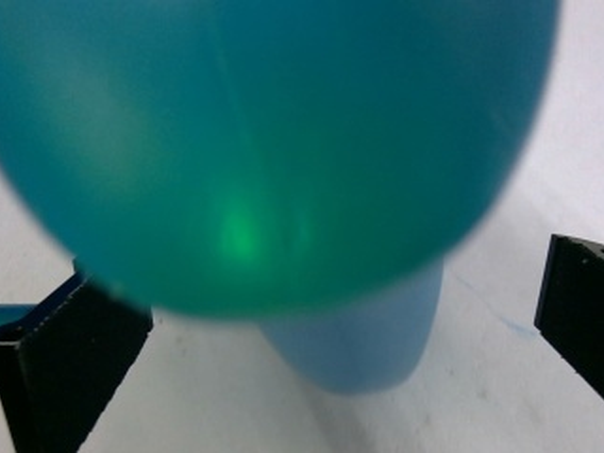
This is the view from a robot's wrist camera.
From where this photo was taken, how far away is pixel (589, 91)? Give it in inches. Close to 7 in.
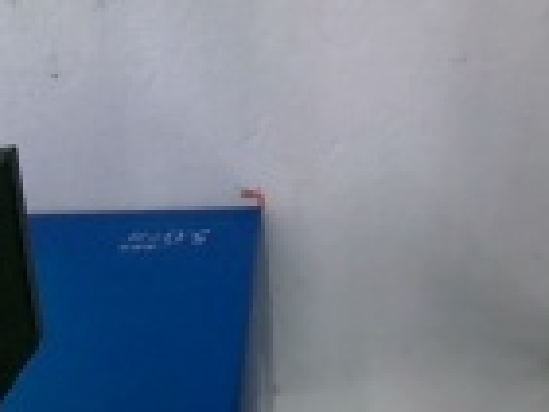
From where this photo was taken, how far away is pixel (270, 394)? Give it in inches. Close to 15 in.
